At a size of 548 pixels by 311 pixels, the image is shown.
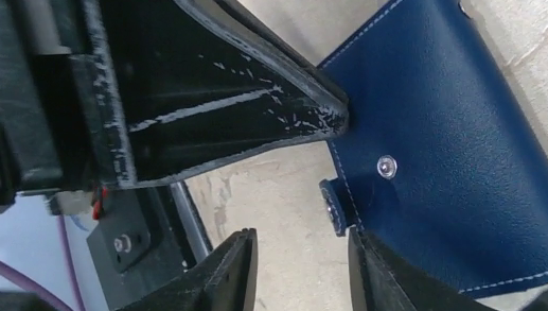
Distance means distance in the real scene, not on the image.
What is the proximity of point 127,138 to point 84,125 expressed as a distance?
1.4 centimetres

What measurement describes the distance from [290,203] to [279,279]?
44mm

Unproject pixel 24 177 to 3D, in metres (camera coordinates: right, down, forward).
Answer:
(-0.067, 0.006, 0.129)

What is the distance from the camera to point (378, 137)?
0.17 meters

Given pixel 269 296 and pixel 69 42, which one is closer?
pixel 69 42

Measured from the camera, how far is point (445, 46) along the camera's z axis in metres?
0.15

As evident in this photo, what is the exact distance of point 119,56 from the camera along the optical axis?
12.9 cm

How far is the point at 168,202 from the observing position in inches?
12.98

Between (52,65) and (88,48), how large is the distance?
0.036 feet

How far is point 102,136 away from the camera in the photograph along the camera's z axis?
0.451 feet

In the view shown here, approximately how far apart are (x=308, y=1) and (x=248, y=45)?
0.267 ft

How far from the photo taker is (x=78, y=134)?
0.14 meters

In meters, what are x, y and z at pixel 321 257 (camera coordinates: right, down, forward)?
(0.023, 0.049, 0.224)

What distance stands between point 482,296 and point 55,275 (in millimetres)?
442

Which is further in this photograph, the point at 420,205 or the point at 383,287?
the point at 420,205

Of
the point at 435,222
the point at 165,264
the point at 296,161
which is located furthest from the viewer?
the point at 165,264

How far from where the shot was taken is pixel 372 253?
0.372ft

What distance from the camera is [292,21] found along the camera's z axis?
8.60 inches

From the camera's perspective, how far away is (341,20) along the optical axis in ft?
0.65

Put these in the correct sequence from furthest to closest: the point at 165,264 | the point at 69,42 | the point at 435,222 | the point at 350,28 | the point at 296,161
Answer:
1. the point at 165,264
2. the point at 296,161
3. the point at 350,28
4. the point at 435,222
5. the point at 69,42

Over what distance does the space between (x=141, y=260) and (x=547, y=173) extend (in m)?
0.29

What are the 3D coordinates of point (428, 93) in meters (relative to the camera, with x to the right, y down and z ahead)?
(0.053, -0.021, 0.153)

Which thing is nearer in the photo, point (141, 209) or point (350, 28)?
point (350, 28)
